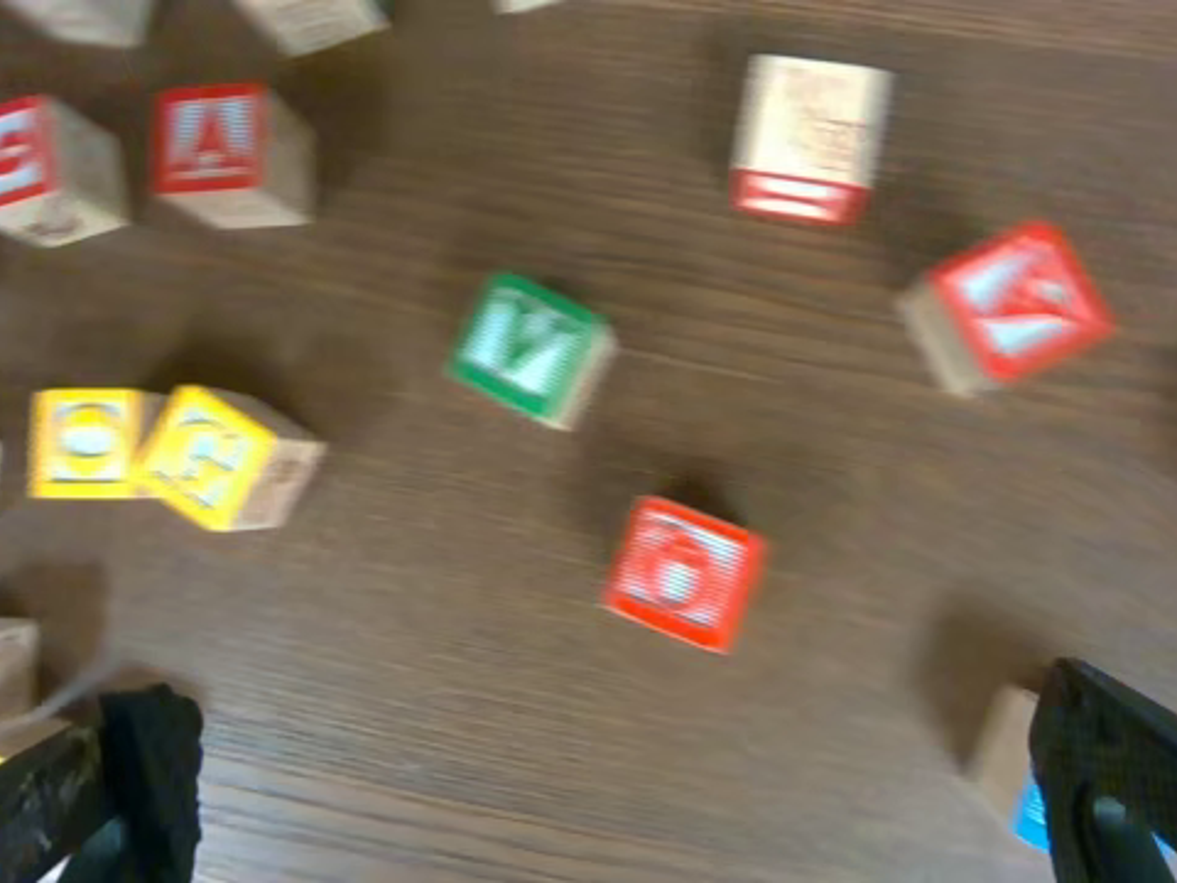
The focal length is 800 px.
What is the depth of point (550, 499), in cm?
23.3
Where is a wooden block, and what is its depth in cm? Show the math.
Position in the image: (38, 160)
Edge pixels: (28, 99), (49, 245)
Span in the image = √((49 − 28)² + (245 − 99)²) = 148 px
Actual span ≈ 4.3 cm
Distance = focal length × actual span ÷ span in the image = 800 × 4.3 ÷ 148 = 23.2 cm
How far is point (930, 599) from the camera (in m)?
0.217
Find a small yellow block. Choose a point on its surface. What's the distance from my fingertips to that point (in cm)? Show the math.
Where the fingertips would meet: at (584, 726), depth ≈ 9.5 cm
Small yellow block: at (91, 420), depth ≈ 22.0 cm
Forward = object depth − fingertip depth = 22.0 − 9.5 = 12.5 cm
Right of the fingertips ≈ -13.8 cm
Down from the fingertips ≈ -4.0 cm
Straight-line distance = √(forward² + right² + down²) = √(12.5² + (-13.8)² + (-4.0)²) = 19.0 cm
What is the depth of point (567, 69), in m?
0.242
